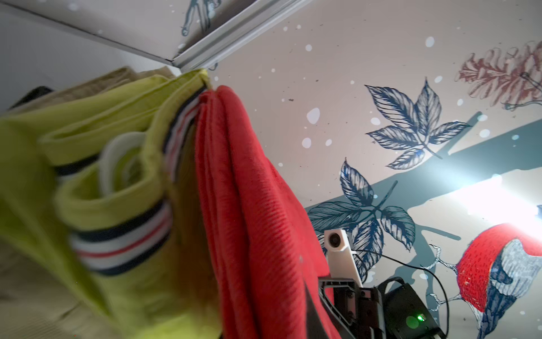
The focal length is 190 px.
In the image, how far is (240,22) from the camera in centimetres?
39.7

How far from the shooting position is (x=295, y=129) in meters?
0.46

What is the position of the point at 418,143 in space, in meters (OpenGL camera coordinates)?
(0.328, 0.046, -0.418)

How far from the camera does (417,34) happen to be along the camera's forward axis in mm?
369

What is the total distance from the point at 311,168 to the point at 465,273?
0.46 metres

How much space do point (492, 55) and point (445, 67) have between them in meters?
0.07

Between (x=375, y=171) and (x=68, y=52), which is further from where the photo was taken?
(x=375, y=171)

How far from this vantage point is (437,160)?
420 mm

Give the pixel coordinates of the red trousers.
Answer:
(257,234)

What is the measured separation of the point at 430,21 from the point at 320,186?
0.38 m

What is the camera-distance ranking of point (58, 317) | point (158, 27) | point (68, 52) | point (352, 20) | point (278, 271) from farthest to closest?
point (352, 20)
point (158, 27)
point (68, 52)
point (58, 317)
point (278, 271)

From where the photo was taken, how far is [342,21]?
1.269 ft

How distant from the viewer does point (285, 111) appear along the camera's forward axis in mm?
452

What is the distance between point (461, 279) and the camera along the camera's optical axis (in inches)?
18.98

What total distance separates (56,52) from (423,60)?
568 mm

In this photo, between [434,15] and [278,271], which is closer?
[278,271]

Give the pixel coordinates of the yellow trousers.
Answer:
(88, 132)

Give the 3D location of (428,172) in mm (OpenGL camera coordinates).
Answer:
(359, -15, -430)

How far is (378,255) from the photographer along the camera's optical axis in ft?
1.66
